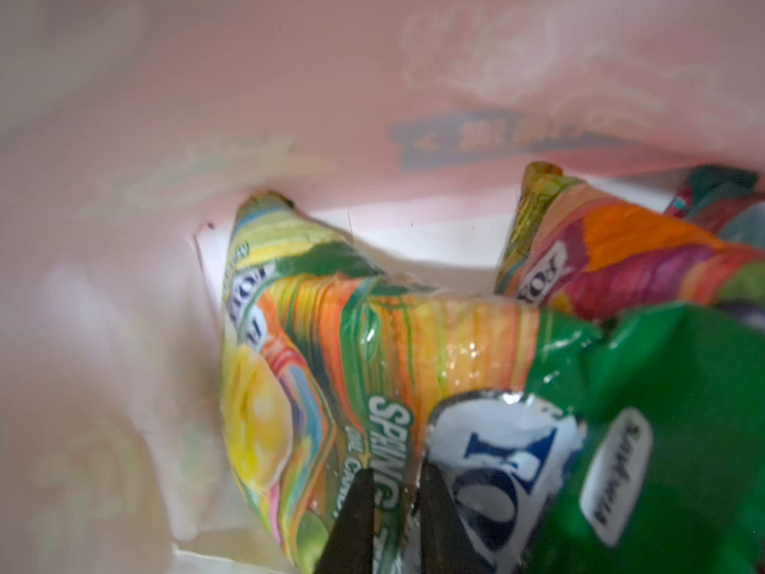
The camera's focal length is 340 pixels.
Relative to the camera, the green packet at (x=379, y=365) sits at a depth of eighty-nine millimetres.
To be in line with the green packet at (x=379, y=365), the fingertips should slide three millimetres left.
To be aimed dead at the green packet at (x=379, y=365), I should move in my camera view up.
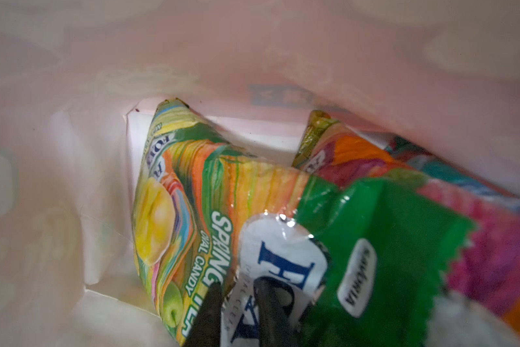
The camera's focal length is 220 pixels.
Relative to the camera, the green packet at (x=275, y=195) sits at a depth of eighty-three millimetres.
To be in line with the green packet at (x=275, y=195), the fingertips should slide fifteen millimetres right.
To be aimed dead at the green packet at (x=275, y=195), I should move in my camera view up.
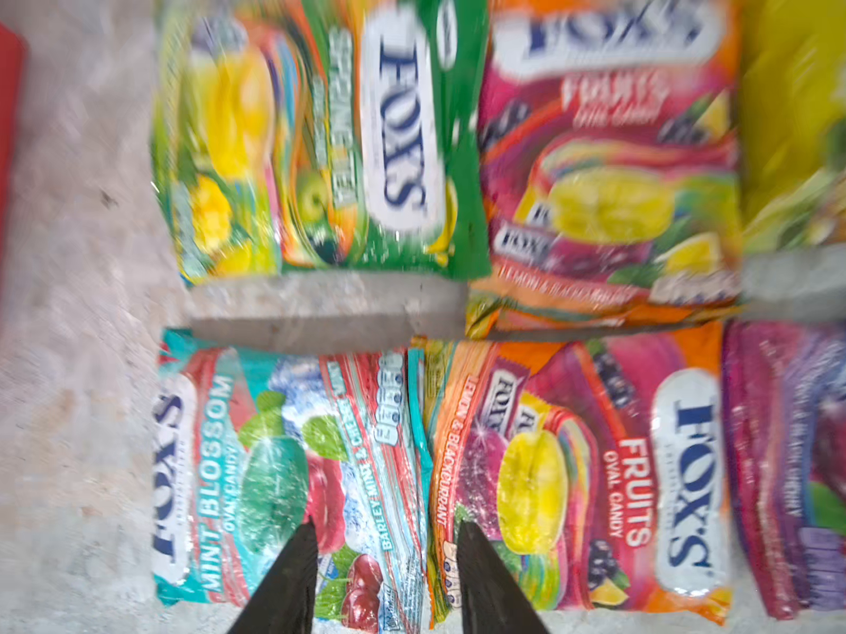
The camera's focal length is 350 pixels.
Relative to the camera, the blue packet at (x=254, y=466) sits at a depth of one hundred sixty-five millimetres.
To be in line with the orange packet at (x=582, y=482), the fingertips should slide eighty-nine millimetres right.
